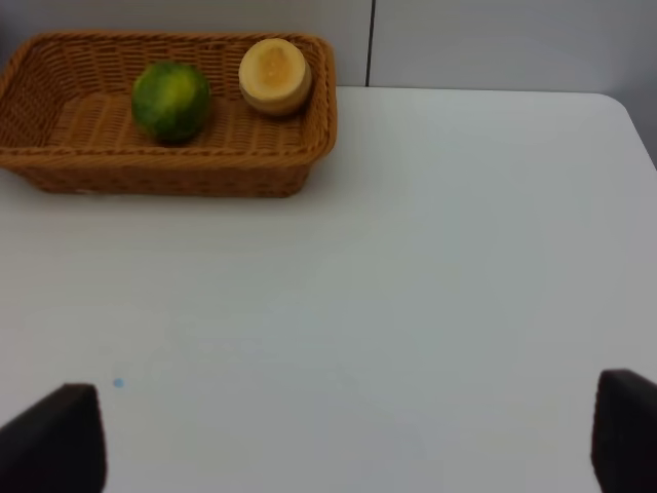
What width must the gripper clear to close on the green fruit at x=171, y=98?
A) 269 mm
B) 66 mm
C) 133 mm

B)

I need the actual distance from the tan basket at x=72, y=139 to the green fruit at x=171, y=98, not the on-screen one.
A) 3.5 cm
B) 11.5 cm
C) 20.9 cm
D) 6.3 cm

B)

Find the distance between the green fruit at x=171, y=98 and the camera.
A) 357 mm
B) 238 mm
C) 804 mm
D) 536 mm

D)

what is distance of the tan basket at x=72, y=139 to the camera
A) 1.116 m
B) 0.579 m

B)

